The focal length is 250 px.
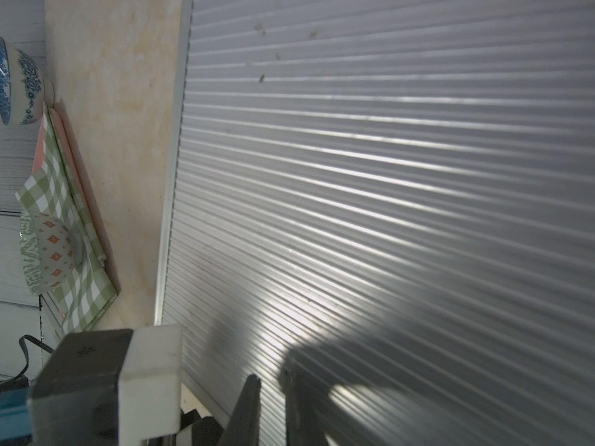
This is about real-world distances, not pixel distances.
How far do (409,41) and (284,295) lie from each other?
0.08m

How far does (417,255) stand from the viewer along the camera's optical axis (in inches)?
2.54

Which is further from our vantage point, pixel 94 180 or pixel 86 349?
pixel 94 180

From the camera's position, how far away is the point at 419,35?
6.1 centimetres

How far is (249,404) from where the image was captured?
0.07m

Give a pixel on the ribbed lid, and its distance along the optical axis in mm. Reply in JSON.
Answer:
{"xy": [387, 193], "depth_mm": 67}

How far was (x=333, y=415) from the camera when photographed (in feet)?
0.25

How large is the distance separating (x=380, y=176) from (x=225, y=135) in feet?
0.21

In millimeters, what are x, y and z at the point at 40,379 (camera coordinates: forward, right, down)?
(67, -77, 44)

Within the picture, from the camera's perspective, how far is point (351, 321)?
75mm

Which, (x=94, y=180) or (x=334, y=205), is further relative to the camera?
(x=94, y=180)

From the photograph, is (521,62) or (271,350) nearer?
(521,62)

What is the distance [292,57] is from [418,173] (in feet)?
0.17

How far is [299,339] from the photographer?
3.35 inches

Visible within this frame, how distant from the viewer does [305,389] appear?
0.08 meters

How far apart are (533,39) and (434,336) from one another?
60 millimetres

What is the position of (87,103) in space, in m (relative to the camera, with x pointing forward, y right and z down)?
(0.231, -0.206, -0.109)

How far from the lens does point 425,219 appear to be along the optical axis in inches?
2.48
